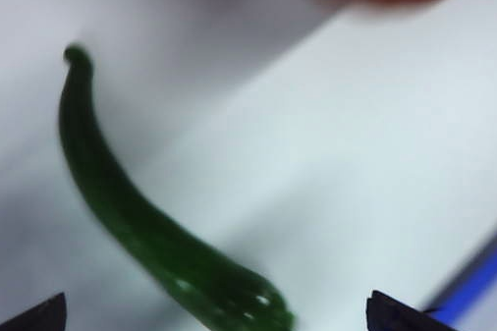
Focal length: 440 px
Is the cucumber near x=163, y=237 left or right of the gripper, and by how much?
left 2.4cm
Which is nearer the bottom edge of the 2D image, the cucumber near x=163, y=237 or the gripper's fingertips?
the gripper's fingertips
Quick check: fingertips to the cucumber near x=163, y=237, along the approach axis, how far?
6.0cm
